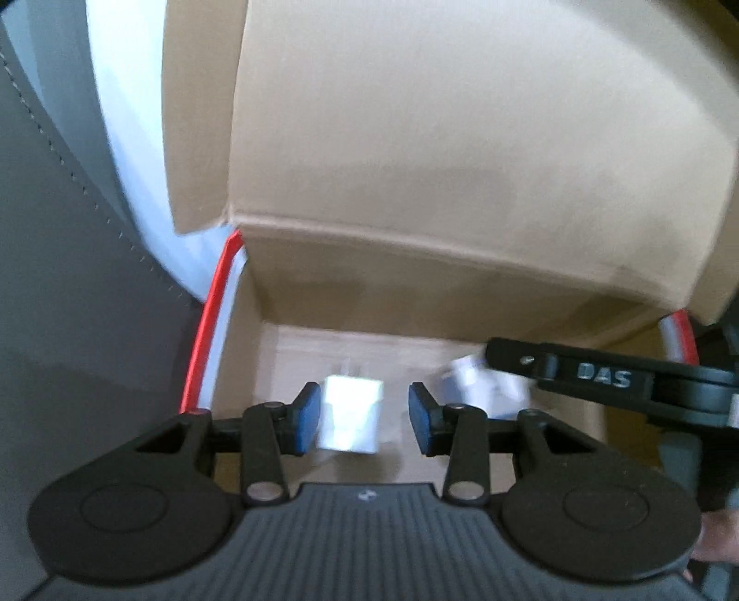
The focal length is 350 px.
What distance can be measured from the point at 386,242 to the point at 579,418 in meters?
0.241

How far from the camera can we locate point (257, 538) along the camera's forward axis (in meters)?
0.046

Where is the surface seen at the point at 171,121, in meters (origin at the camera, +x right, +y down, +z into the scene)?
(-0.078, -0.075, 0.105)

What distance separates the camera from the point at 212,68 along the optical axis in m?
0.108

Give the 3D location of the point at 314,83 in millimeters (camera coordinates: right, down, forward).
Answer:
(-23, -98, 126)

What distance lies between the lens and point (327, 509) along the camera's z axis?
55mm

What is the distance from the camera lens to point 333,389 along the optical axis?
0.721 feet

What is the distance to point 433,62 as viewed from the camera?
119 millimetres

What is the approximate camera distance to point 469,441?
3.15 inches

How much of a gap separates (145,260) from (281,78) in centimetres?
11.8

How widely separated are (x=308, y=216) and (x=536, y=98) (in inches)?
4.98

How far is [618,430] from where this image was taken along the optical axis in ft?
0.749

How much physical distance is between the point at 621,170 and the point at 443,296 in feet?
0.452

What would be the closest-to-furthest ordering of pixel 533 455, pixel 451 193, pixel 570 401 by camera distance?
pixel 533 455 → pixel 451 193 → pixel 570 401

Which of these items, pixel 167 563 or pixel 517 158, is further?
pixel 517 158

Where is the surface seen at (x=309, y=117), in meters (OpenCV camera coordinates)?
(-0.026, -0.085, 0.134)

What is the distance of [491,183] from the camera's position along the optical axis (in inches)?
5.97

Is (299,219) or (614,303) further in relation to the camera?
(614,303)

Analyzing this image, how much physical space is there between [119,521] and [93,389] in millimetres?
111

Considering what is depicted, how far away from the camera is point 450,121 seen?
0.135m

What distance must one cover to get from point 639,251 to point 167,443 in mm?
260

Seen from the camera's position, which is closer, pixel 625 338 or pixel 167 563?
pixel 167 563

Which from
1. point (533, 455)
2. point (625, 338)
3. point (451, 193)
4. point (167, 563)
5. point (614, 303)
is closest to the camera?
point (167, 563)
